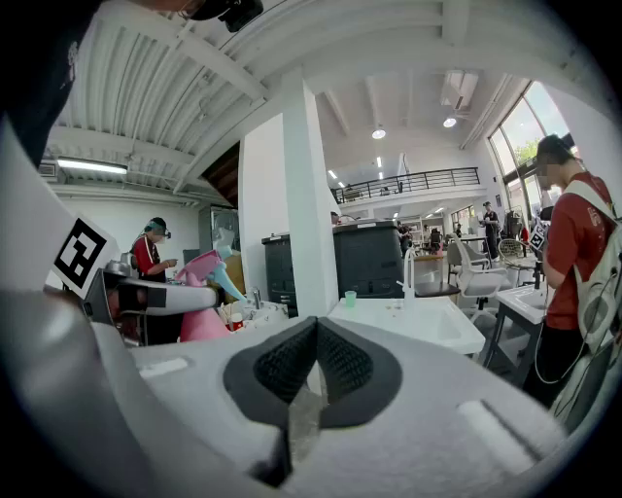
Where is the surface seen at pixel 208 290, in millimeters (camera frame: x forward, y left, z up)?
(142, 119, -49)

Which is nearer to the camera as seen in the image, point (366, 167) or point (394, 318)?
point (394, 318)

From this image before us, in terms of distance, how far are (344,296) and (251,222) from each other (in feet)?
4.001

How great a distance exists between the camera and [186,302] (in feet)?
0.388

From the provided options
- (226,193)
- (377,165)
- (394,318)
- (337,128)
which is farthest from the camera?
(377,165)

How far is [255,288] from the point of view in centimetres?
102.9

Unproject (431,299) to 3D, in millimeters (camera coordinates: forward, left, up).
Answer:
(755, -750, -332)

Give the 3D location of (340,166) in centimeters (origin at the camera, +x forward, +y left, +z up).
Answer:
(597.0, -119.3, 353.3)

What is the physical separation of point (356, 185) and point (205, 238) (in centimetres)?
606.4

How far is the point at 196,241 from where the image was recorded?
10.721 ft

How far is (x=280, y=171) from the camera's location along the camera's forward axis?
1.936 meters

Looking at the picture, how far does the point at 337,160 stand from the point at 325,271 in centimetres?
642.0

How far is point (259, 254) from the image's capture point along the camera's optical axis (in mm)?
1584

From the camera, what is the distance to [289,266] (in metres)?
1.341

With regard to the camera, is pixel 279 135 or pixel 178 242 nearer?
pixel 279 135

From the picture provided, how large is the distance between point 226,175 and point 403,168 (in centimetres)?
642.8

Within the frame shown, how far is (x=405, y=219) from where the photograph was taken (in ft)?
18.934

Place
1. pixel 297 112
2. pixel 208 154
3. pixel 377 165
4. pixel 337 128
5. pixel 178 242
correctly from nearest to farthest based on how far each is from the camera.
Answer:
pixel 297 112
pixel 208 154
pixel 178 242
pixel 337 128
pixel 377 165

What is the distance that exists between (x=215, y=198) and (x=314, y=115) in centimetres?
300.9

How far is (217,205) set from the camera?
2040 millimetres

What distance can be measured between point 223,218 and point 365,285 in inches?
88.96

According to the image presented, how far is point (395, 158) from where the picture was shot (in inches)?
199.87

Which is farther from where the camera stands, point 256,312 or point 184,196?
point 184,196
